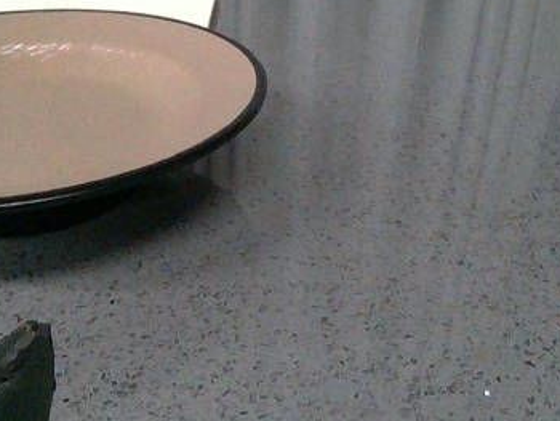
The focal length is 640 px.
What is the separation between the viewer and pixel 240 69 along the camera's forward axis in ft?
0.975

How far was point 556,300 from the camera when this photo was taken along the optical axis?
0.237m

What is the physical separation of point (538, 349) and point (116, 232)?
0.164 m

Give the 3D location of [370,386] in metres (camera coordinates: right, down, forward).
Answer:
(0.027, 0.054, 0.196)

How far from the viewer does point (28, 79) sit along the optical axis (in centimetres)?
33.1

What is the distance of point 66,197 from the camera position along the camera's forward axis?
0.192 m

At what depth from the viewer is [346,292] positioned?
235 millimetres

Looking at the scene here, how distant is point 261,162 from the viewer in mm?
321

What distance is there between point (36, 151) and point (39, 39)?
0.358 ft

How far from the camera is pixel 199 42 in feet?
1.095

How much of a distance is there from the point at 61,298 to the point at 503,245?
0.175 meters

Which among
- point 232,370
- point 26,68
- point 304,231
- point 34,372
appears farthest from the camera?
point 26,68

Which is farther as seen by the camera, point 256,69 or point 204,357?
point 256,69

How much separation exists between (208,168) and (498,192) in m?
0.139

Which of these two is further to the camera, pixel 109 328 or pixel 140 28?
pixel 140 28

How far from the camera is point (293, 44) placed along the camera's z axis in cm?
49.6

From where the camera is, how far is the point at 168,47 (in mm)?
341

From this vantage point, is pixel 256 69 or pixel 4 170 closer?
pixel 4 170

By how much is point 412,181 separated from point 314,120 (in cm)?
8.3

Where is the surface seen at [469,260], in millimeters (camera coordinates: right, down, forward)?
(75, 20, 256)

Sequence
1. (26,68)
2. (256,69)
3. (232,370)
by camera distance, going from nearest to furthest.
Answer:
(232,370), (256,69), (26,68)

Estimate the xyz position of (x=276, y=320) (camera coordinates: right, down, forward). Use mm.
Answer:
(-2, 38, 219)

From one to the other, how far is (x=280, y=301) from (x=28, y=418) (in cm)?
14.4
